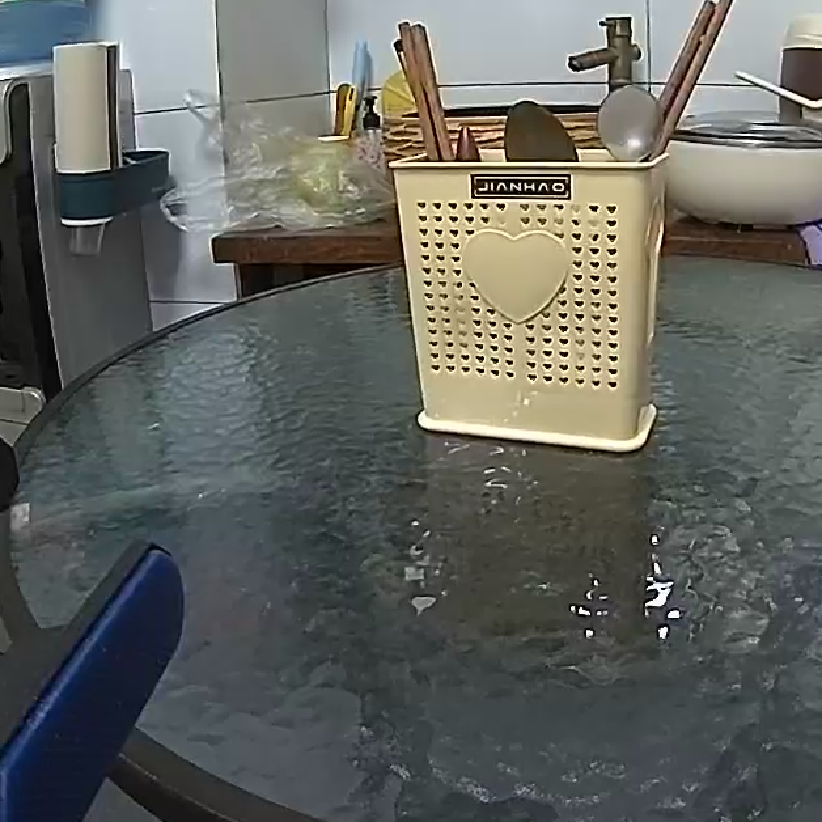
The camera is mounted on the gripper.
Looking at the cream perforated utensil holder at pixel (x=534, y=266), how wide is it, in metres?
0.135 m
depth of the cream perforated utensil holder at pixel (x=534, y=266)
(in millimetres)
420 mm
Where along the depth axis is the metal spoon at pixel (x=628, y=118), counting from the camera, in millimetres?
434 mm
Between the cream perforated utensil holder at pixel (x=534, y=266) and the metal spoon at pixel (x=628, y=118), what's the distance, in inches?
3.9 in
